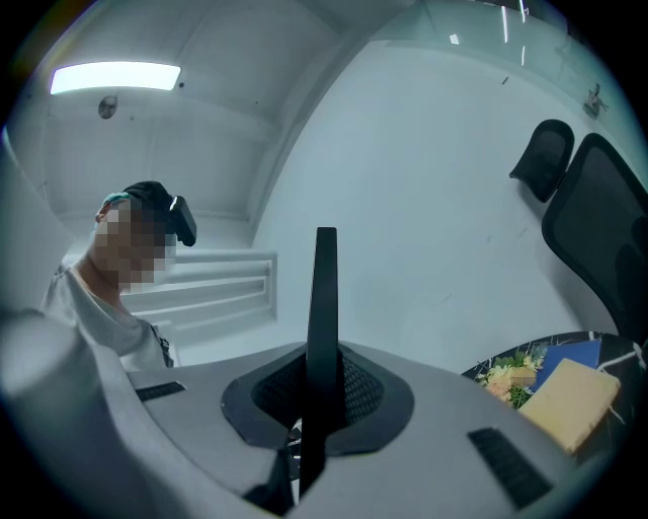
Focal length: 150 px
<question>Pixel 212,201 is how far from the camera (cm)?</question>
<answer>168.3 centimetres</answer>
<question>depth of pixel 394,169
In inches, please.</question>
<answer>24.7 inches</answer>
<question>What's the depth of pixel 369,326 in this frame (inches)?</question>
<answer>29.9 inches</answer>
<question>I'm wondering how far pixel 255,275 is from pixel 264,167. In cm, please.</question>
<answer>135.2 centimetres</answer>
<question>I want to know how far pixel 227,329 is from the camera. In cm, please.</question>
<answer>115.6 centimetres</answer>
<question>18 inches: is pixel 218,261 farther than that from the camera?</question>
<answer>Yes</answer>
